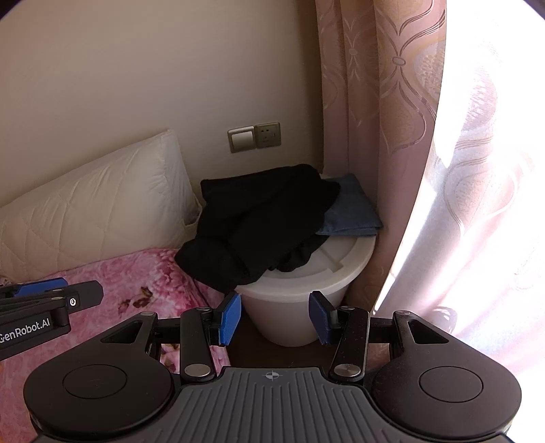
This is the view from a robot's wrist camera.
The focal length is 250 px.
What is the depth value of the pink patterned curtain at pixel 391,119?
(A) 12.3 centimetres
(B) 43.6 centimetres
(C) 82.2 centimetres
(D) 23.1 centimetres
B
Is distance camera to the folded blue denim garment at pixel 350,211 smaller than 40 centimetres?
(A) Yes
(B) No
B
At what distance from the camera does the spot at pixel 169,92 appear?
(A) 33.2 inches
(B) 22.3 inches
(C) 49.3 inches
B
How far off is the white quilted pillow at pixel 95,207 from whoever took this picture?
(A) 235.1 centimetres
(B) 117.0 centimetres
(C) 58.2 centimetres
C
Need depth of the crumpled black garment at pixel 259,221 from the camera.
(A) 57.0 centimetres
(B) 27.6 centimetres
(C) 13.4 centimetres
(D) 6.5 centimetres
A
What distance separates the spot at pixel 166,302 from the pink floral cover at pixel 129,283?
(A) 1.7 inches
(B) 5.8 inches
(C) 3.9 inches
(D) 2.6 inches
B
